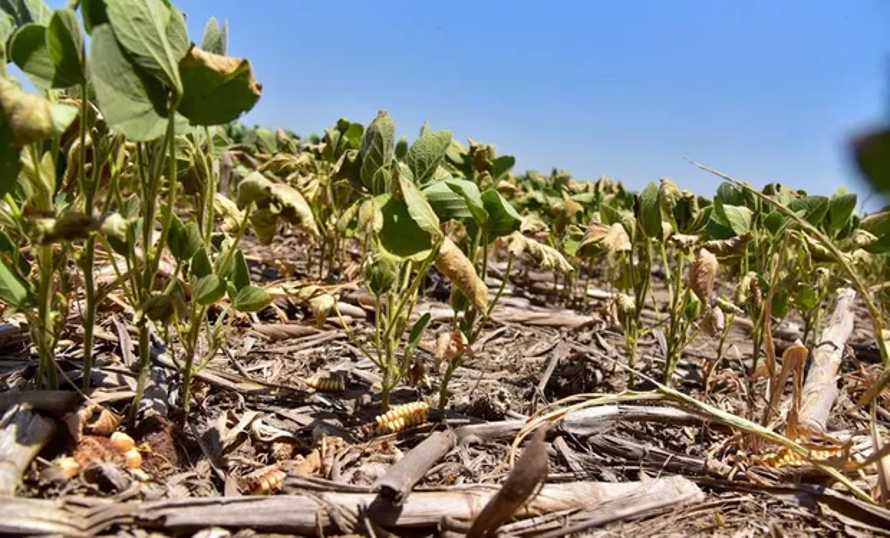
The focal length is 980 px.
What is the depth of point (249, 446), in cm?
73.5
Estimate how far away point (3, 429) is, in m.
0.609
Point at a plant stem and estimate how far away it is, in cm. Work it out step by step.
Pixel: (157, 250)
Edges: (134, 425), (174, 106)
Apparent size = sqrt((174 - 134)^2 + (425 - 106)^2) = 321 px
Physical size: about 20.5 cm
Depth = focal length * physical size / apparent size = 980 * 20.5 / 321 = 62.6 cm
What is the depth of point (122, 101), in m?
0.557
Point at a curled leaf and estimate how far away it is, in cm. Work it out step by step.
Pixel: (216, 88)
Edges: (180, 75), (259, 99)
Apparent size = sqrt((259 - 180)^2 + (99 - 75)^2) = 83 px
Physical size: about 4.9 cm
Depth = focal length * physical size / apparent size = 980 * 4.9 / 83 = 57.9 cm
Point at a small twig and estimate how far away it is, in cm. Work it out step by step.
Pixel: (414, 466)
Edges: (382, 497), (451, 432)
Apparent size = sqrt((451 - 382)^2 + (497 - 432)^2) = 95 px
Physical size: about 6.3 cm
Depth = focal length * physical size / apparent size = 980 * 6.3 / 95 = 65.0 cm
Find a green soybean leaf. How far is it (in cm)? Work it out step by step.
Pixel: (125, 91)
Edges: (94, 30), (152, 139)
Apparent size = sqrt((152 - 94)^2 + (139 - 30)^2) = 123 px
Physical size: about 7.1 cm
Depth = focal length * physical size / apparent size = 980 * 7.1 / 123 = 56.6 cm
